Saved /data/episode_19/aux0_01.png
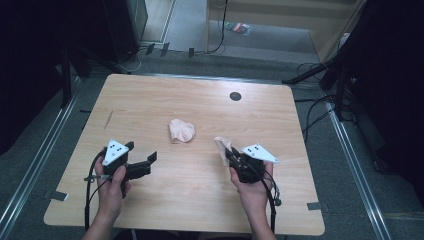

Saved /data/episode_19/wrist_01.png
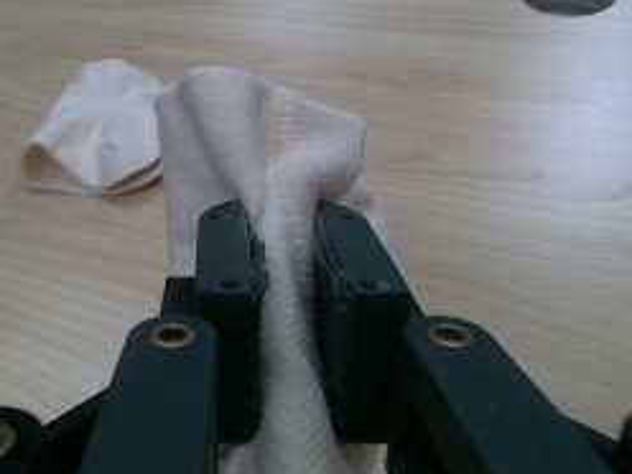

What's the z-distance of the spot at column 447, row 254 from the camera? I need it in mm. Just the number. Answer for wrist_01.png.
230

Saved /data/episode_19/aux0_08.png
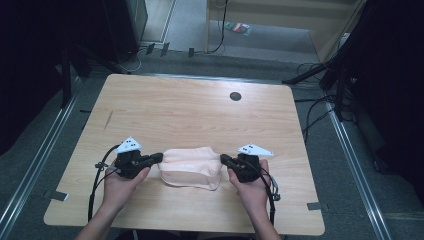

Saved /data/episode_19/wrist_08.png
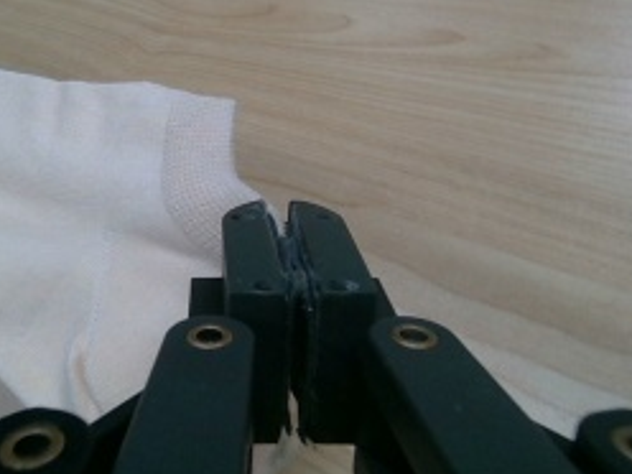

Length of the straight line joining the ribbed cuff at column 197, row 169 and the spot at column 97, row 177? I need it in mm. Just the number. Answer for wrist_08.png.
25

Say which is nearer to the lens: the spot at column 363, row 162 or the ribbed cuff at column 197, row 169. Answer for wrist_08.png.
ribbed cuff at column 197, row 169

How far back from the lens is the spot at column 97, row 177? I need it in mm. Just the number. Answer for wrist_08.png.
121

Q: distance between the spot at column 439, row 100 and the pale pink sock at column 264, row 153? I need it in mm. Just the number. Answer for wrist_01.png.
192

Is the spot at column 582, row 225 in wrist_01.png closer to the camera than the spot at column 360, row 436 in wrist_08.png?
nope

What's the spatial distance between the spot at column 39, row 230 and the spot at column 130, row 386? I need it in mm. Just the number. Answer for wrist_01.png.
223

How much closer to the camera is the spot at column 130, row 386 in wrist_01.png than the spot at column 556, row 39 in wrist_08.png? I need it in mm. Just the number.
171

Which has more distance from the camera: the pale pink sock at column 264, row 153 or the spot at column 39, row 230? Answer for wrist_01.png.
spot at column 39, row 230

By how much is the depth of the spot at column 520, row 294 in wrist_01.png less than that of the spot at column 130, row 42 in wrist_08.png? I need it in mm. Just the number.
64

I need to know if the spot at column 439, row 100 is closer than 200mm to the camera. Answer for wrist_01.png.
nope

